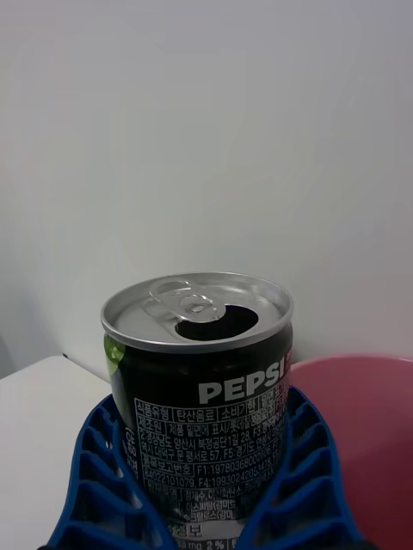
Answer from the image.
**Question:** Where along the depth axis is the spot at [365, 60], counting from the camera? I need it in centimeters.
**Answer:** approx. 22.8 cm

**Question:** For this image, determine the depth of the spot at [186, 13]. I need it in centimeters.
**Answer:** approx. 30.5 cm

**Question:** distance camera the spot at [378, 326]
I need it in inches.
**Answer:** approx. 11.0 in

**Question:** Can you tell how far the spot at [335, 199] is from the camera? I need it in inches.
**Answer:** approx. 10.7 in

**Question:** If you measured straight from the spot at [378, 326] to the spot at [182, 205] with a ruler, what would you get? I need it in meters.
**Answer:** approx. 0.235 m

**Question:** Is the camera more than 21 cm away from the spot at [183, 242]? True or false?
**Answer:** true

